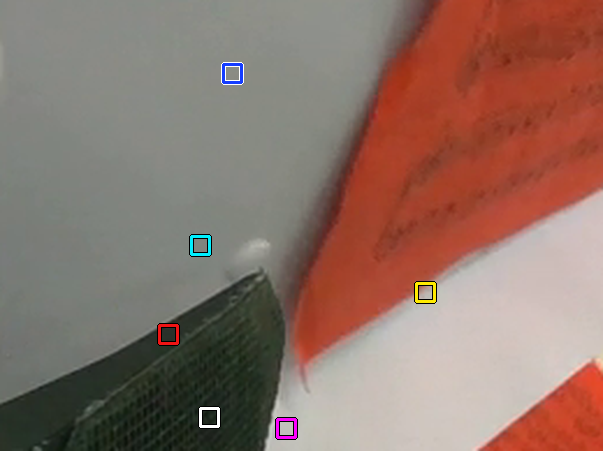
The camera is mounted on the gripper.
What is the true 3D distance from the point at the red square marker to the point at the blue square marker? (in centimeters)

3.1

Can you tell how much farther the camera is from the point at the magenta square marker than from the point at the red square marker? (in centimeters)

7.4

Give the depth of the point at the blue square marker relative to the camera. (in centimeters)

12.3

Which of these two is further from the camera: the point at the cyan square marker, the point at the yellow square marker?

point at the yellow square marker

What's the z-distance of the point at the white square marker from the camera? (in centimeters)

12.6

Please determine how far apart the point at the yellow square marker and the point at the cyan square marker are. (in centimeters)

9.2

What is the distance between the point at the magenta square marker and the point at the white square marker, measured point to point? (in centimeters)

7.5

